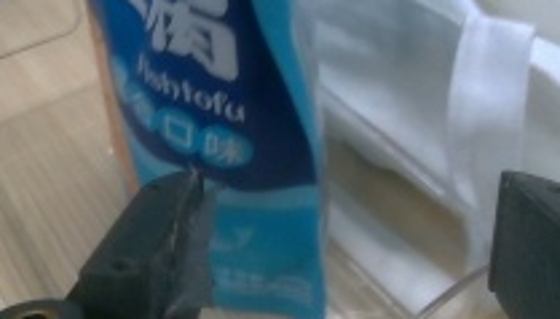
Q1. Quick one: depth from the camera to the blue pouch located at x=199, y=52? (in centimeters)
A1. about 13.7 cm

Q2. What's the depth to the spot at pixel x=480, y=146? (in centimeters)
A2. about 18.1 cm

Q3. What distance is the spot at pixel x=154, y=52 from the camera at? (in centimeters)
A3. about 14.9 cm

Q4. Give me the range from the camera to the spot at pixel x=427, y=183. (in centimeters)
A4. about 20.0 cm

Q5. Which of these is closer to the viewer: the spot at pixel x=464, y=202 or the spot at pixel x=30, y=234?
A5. the spot at pixel x=464, y=202

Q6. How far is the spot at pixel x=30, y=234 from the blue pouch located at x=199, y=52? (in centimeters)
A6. about 17.7 cm

